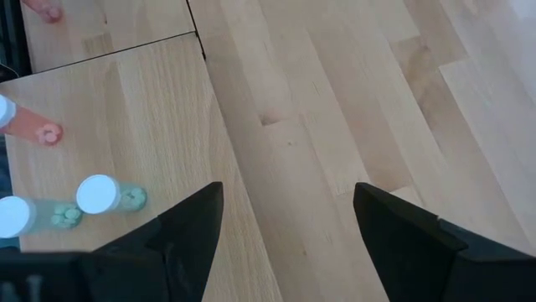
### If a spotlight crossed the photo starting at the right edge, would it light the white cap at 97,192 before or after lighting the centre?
after

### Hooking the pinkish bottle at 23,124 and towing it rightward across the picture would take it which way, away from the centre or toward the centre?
toward the centre

